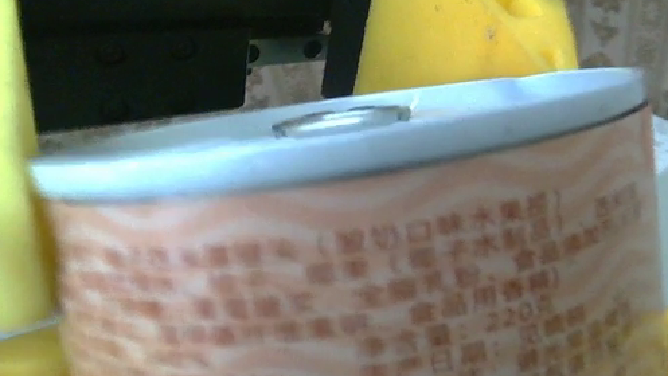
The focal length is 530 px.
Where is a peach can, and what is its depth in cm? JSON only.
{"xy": [409, 270], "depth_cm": 4.6}
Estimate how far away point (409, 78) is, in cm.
12.1
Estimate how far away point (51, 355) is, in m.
0.072
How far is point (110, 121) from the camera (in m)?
0.123
